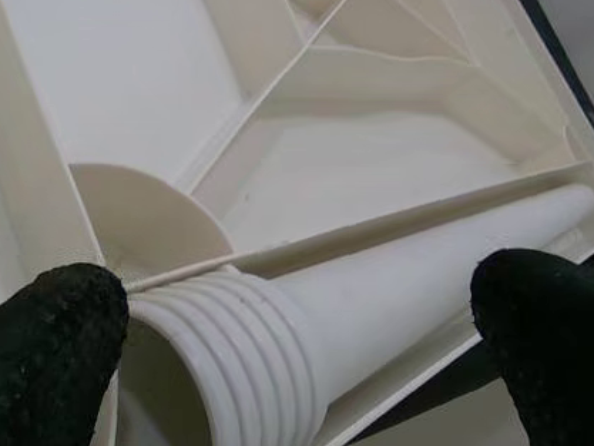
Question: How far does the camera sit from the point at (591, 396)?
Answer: 3 inches

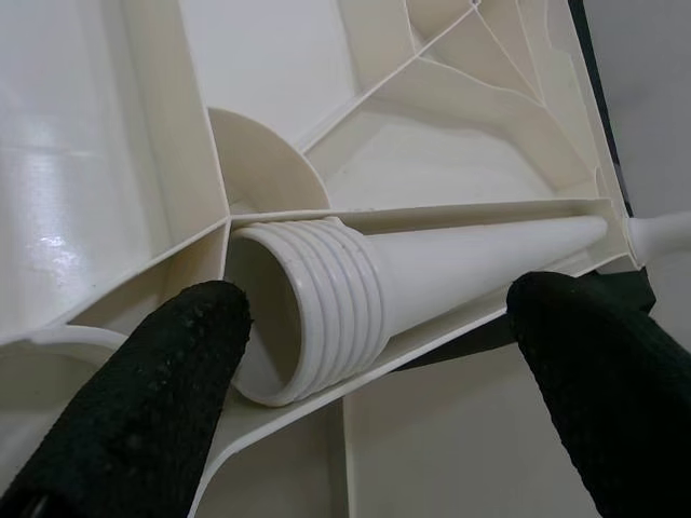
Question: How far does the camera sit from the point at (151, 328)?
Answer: 3 inches

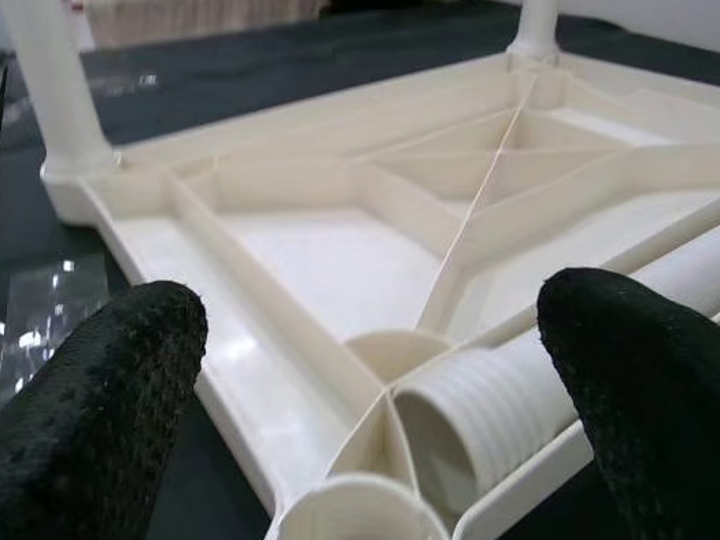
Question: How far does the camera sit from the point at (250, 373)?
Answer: 9 inches

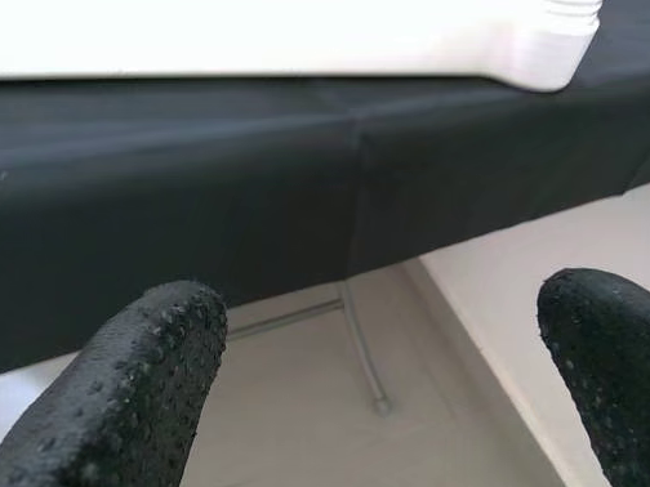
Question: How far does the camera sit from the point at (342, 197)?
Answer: 11 inches

